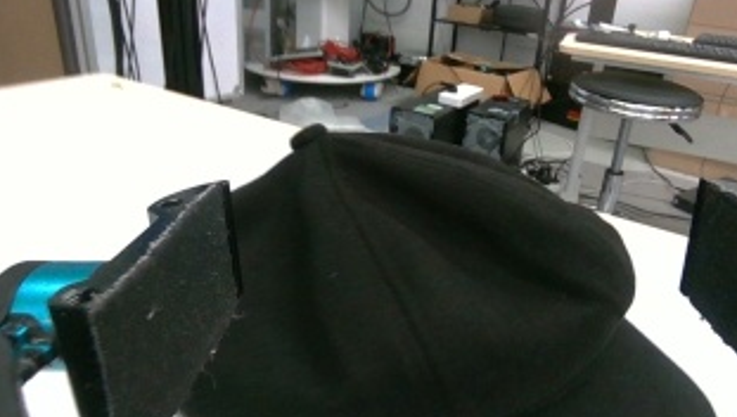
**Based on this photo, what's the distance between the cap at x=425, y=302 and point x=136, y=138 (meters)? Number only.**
0.44

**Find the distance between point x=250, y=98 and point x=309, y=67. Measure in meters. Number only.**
0.39

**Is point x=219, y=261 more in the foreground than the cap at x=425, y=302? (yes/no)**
Yes

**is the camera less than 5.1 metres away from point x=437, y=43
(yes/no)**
Yes

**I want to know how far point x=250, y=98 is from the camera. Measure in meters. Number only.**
2.96

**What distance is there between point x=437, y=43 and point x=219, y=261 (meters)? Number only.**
3.55

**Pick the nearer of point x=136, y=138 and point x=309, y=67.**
point x=136, y=138

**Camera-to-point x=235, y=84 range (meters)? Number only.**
2.69

